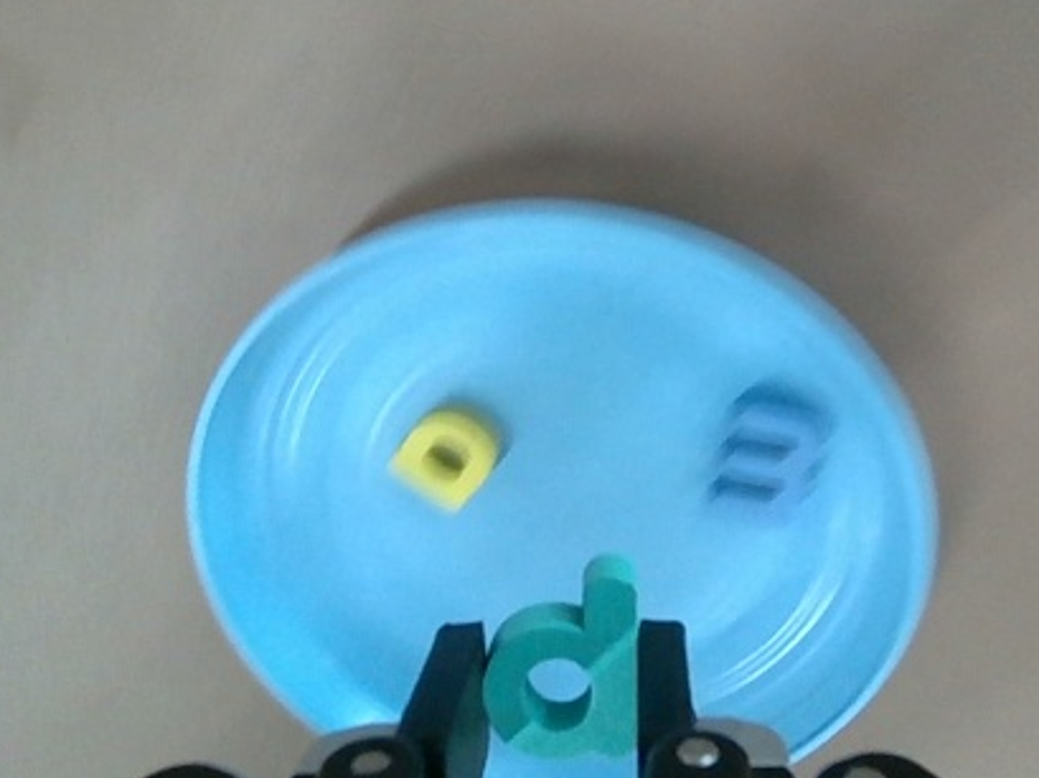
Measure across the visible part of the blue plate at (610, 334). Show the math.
True size ~ 19.0 cm
Edges: (192, 453), (930, 492)
Apparent size = sqrt((930 - 192)**2 + (492 - 453)**2) = 739 px
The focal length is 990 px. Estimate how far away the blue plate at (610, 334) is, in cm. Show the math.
Depth = focal length * true size / apparent size = 990 * 19.0 / 739 = 25.5 cm
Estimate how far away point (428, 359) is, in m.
0.262
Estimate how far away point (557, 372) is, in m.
0.262
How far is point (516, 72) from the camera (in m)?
0.234
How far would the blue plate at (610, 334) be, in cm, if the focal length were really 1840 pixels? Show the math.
Depth = focal length * true size / apparent size = 1840 * 19.0 / 739 = 47.3 cm
